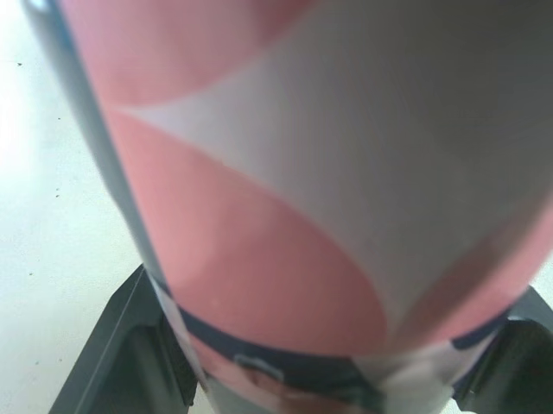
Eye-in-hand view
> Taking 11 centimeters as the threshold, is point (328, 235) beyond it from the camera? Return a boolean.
false
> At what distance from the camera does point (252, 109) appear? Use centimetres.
4.4 centimeters from the camera.
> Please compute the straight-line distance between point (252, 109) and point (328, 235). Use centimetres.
Looks like 2.0 centimeters.
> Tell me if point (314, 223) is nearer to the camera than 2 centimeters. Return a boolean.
false
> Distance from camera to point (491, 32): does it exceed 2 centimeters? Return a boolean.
true
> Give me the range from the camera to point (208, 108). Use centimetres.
About 4.6 centimeters from the camera.
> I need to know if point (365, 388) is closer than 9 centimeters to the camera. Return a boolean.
true
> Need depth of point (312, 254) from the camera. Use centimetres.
About 4.9 centimeters.
